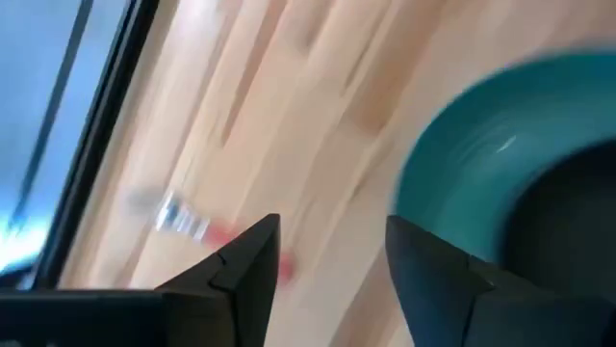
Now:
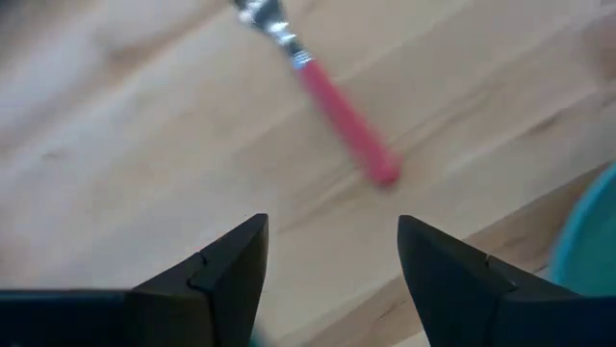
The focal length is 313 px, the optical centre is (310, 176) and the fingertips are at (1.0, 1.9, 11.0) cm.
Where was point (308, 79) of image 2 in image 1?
[210, 239]
